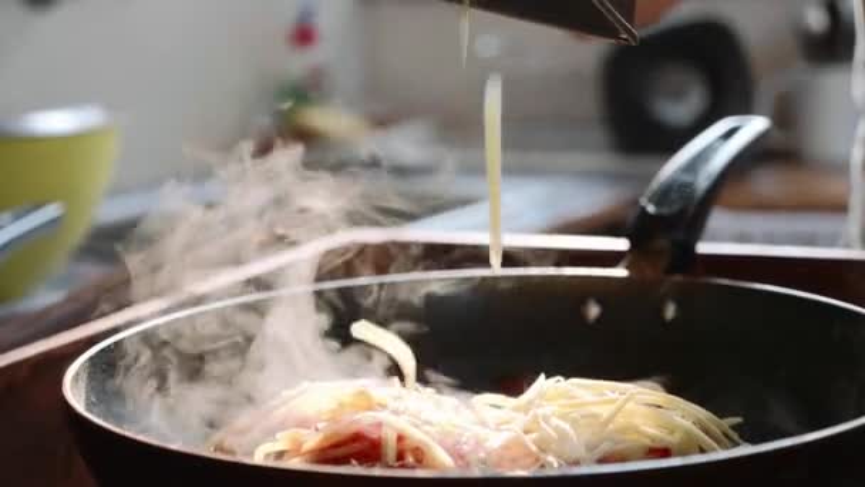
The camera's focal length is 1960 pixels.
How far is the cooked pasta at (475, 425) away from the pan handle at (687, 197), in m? ~0.149 m
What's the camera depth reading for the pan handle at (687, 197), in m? The depth is 0.748 m.
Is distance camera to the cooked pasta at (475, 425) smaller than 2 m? yes
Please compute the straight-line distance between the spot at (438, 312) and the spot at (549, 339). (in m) Around 0.043 m, point to point.
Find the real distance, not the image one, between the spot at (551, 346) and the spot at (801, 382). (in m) 0.097 m
